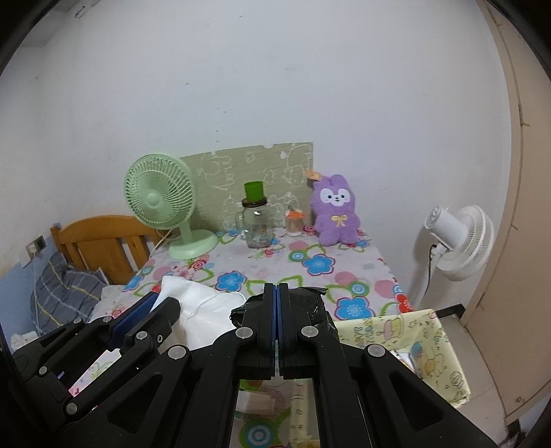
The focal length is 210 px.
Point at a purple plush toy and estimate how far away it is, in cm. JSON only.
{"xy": [337, 223], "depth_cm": 57.5}
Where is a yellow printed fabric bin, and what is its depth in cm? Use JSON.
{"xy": [416, 335], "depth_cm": 23.7}
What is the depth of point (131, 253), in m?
0.797
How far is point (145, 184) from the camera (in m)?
0.453
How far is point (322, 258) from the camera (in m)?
0.542
